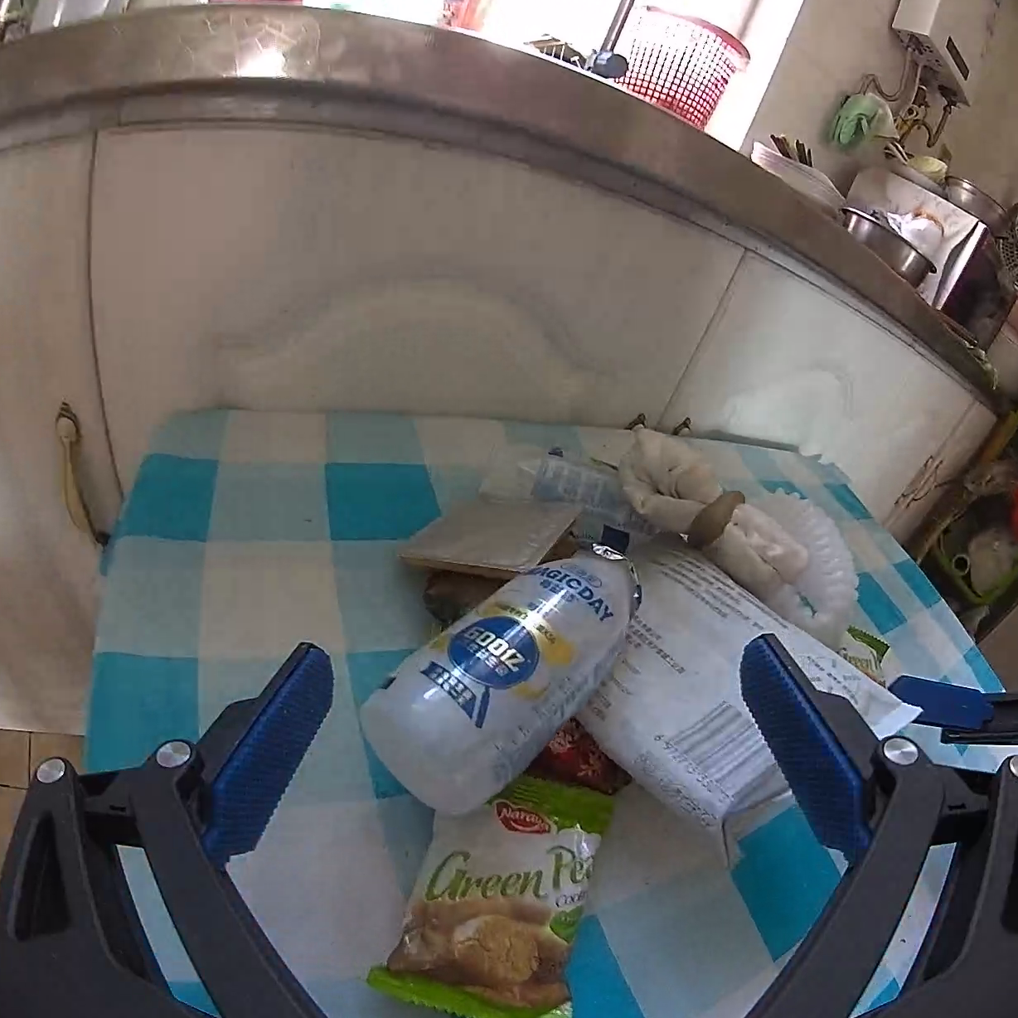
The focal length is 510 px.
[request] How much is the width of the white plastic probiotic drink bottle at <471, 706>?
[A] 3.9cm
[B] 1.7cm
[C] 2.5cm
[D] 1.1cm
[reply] [A] 3.9cm
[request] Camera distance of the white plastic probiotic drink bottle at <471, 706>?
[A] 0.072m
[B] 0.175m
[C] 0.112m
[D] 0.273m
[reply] [C] 0.112m
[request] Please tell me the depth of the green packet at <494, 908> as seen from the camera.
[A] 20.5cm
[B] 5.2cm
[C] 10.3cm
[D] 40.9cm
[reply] [C] 10.3cm
